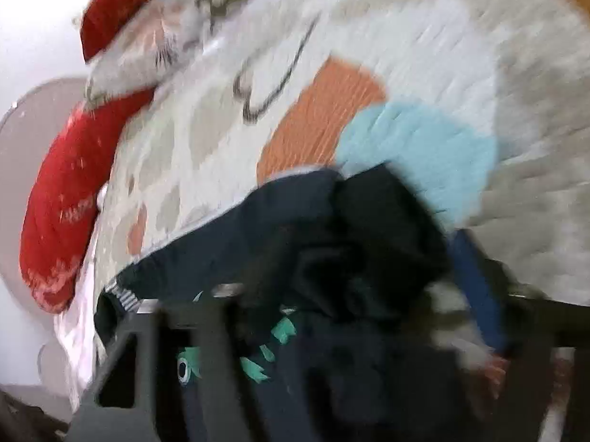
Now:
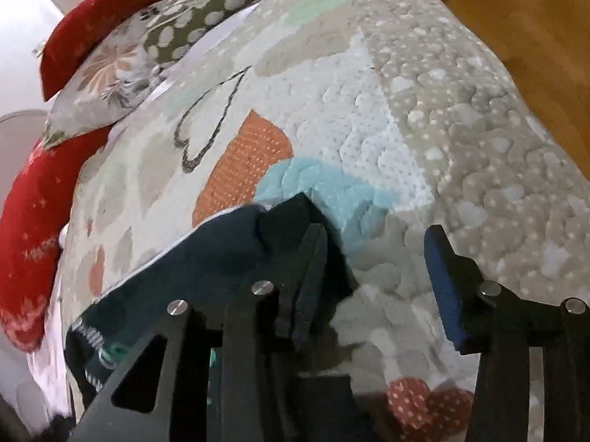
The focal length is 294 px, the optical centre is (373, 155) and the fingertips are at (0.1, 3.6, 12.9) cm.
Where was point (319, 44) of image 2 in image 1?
out of view
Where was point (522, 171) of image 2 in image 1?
out of view
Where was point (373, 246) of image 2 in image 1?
[483, 200]
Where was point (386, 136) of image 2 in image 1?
[492, 85]
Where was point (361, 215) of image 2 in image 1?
[469, 165]
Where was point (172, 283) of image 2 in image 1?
[226, 245]
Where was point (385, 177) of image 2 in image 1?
[494, 126]
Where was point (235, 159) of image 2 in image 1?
[312, 106]
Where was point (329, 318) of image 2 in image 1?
[422, 285]
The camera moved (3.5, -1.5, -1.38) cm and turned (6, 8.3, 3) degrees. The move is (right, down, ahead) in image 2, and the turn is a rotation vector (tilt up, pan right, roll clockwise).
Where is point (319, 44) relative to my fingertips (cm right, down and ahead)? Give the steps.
Same point in image 1: out of view, so can't triangulate
Estimated depth ~ 25.4 cm
Right of the camera ~ -4.9 cm
Down from the camera ~ -10.2 cm
Offset = (right, down, depth) - fingertips = (-4.9, -10.2, 25.4) - (0.1, 3.6, 12.9) = (-5.0, -13.8, 12.5) cm
Would the fingertips close on that exact spot? no
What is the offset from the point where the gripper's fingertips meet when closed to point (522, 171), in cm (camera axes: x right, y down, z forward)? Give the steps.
Same point in image 1: out of view, so can't triangulate
Estimated depth ~ 14.7 cm
Right of the camera ~ 8.2 cm
Down from the camera ~ 0.9 cm
Offset = (right, down, depth) - fingertips = (8.2, 0.9, 14.7) - (0.1, 3.6, 12.9) = (8.1, -2.7, 1.8) cm
Would the fingertips close on that exact spot? no
